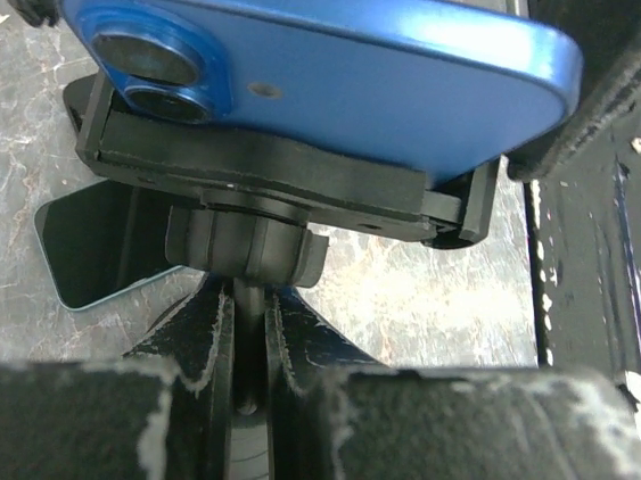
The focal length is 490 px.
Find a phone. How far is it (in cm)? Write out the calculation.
Position in the image: (103, 224)
Edge pixels: (97, 184), (135, 288)
Size in the image = sqrt((135 - 97)**2 + (288 - 184)**2) = 111 px
Real size ~ 6.9 cm
Distance from the camera = focal length * real size / size in the image = 490 * 6.9 / 111 = 30.5 cm
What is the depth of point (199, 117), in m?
0.085
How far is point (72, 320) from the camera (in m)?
0.281
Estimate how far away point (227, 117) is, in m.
0.087
